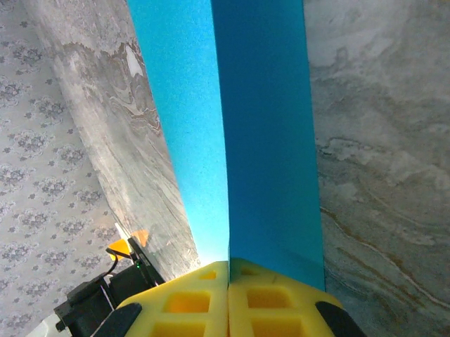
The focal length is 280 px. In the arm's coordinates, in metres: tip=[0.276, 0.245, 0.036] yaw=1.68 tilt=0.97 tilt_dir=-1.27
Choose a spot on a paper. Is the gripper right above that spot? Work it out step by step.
Paper: at (264, 134)
Spot straight below the gripper: (278, 241)
Error right in the image ≈ -0.002 m
Error up in the image ≈ 0.047 m
Image right, in the arm's axes = (cos(yaw), sin(yaw)) = (cos(1.68), sin(1.68)) = (-0.109, 0.994)
Image up, in the arm's axes = (-sin(yaw), cos(yaw)) = (-0.994, -0.109)
Move = error right × image right + error up × image up = -0.002 × (-0.109, 0.994) + 0.047 × (-0.994, -0.109) = (-0.046, -0.007) m
Goal = tip + move = (0.276, 0.245) + (-0.046, -0.007) = (0.230, 0.238) m
Distance to move = √((-0.046)² + (-0.007)²) = 0.047 m
Lined up (within 0.02 m)? 0.047 ≥ 0.02, so no
